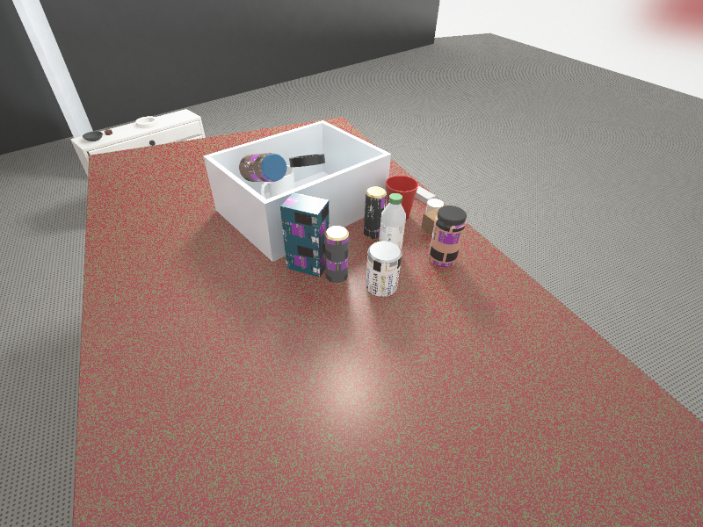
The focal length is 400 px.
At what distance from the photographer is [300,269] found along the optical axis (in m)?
0.954

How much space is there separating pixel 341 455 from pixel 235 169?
0.809 metres

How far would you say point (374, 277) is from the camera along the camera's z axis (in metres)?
0.871

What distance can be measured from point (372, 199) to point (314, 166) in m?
0.396

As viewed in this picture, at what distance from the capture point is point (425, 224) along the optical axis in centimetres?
109.3

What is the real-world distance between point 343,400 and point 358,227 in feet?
1.744

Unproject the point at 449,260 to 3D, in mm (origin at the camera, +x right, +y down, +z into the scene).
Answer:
(240, -8, 970)

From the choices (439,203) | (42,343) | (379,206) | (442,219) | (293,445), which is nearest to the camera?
(293,445)

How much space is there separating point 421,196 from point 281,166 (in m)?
0.443

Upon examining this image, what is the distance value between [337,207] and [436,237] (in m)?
0.275

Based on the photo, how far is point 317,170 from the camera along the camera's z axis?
132.7cm

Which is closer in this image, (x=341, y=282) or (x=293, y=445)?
(x=293, y=445)

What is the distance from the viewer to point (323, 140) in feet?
4.161

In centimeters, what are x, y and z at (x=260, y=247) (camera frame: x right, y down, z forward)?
(-23.2, -4.1, 101.0)

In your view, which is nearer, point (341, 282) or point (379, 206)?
point (341, 282)

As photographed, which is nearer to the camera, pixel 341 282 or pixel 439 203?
pixel 341 282

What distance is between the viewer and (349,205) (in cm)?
107.7

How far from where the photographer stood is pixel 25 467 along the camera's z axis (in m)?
1.179

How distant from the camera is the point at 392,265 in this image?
0.843m

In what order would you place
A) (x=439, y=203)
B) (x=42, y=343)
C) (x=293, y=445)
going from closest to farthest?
(x=293, y=445), (x=439, y=203), (x=42, y=343)

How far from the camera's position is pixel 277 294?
90.4cm

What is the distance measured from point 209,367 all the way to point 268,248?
328 mm

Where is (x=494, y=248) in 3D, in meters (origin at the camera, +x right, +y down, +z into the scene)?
(0.380, -0.041, 1.054)
